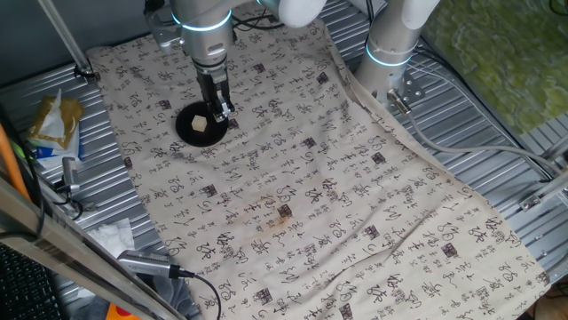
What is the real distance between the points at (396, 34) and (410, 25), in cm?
4.1
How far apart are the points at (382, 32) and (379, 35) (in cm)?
1.3
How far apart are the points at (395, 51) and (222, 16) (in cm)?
52.1
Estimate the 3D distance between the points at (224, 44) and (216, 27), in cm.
4.7
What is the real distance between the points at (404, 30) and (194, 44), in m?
0.521
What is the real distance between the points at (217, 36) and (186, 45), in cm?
6.3
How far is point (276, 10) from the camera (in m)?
0.643
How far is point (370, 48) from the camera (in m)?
1.080
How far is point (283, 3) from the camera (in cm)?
62.2
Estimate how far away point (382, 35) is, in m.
1.010
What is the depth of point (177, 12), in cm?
66.8
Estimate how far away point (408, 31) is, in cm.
97.5
